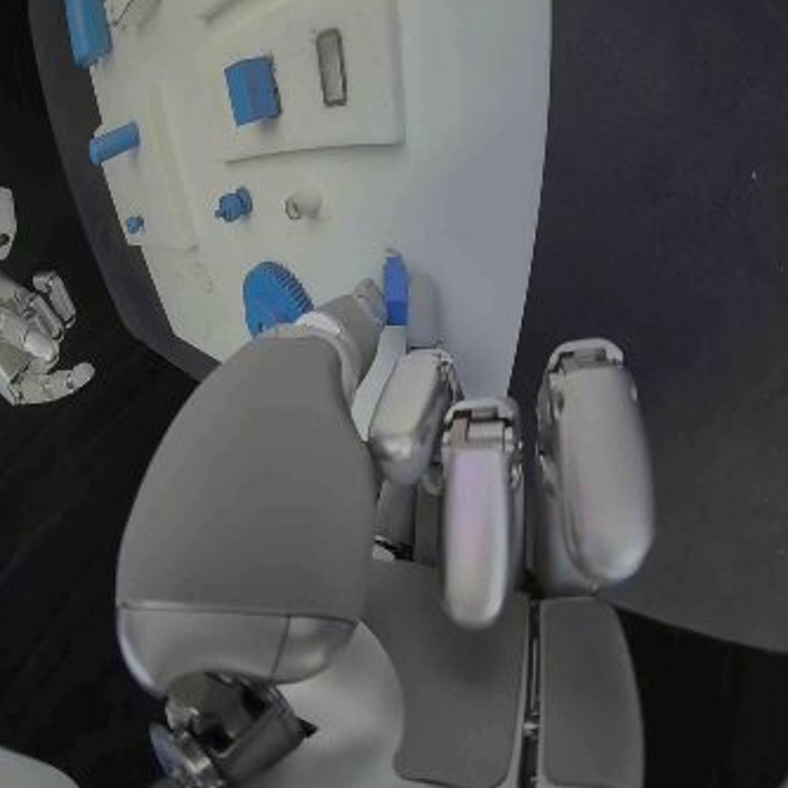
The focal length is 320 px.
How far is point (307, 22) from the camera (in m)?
0.103
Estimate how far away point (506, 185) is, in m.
0.110
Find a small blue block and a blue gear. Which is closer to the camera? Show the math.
Small blue block: at (253, 93), depth ≈ 11.7 cm
Blue gear: at (272, 298), depth ≈ 20.5 cm
Comparison: 11.7 < 20.5
Closer to the camera: small blue block
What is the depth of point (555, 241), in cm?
11.3
